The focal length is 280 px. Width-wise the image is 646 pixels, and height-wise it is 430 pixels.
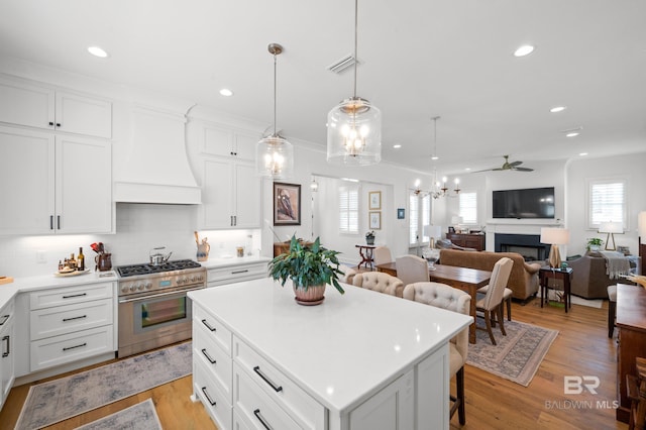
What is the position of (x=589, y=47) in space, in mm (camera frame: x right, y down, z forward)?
(2260, -1414, 2334)

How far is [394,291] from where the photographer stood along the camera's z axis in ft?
7.49

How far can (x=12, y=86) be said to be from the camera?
8.55 feet

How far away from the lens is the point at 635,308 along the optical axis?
7.68 feet

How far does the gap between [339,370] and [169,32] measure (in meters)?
2.64

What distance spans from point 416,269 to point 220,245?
2.83m

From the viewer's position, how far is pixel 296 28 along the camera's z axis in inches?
83.0

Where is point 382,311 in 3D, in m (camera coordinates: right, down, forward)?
(0.37, 0.60, 1.72)

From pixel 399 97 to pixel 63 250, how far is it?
423 cm

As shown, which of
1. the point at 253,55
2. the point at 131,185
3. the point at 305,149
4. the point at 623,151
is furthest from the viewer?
the point at 623,151

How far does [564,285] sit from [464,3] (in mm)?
4620

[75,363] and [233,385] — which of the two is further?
[75,363]

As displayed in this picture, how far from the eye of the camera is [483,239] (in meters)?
8.66

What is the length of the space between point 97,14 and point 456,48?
9.17ft

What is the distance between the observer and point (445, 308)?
2055 millimetres

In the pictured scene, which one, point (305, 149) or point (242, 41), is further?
point (305, 149)

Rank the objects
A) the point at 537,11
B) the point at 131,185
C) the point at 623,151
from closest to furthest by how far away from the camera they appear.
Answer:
1. the point at 537,11
2. the point at 131,185
3. the point at 623,151

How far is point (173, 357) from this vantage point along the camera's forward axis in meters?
3.01

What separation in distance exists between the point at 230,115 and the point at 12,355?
10.9 ft

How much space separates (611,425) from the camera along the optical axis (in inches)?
80.7

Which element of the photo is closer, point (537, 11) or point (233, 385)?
point (233, 385)

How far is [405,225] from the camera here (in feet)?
26.5

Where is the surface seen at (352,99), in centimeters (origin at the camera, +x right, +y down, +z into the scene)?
(20, -76, 181)
